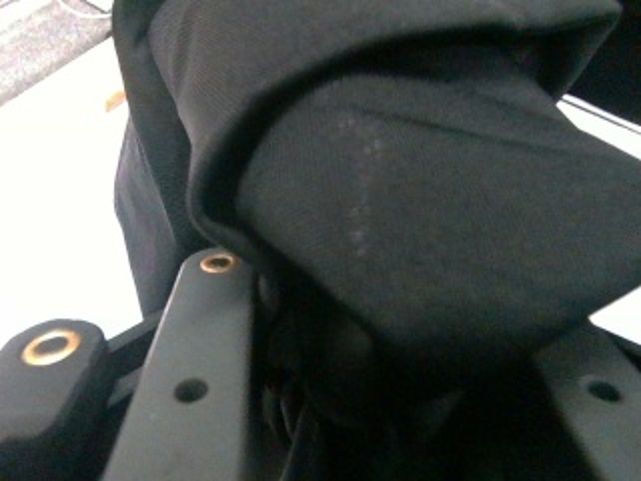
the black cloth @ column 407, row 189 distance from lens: 6.3 cm
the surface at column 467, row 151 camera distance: 6.4 cm
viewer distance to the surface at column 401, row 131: 6.4 cm
